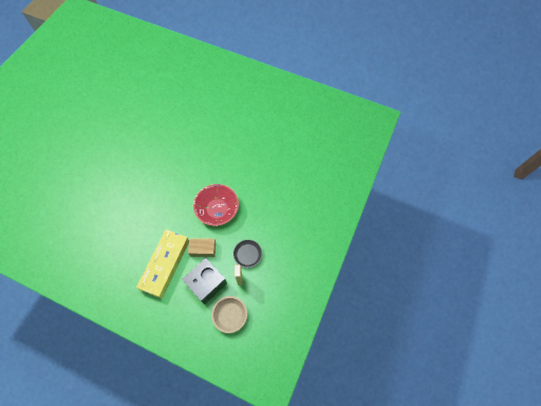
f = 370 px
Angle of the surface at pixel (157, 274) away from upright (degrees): 90
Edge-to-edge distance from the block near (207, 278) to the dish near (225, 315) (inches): 0.8
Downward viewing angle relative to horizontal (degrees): 66
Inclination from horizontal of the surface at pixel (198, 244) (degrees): 0
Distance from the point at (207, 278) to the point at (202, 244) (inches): 3.4
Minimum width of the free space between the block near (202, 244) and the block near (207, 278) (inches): 0.6
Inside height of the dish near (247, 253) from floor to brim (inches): 0.4
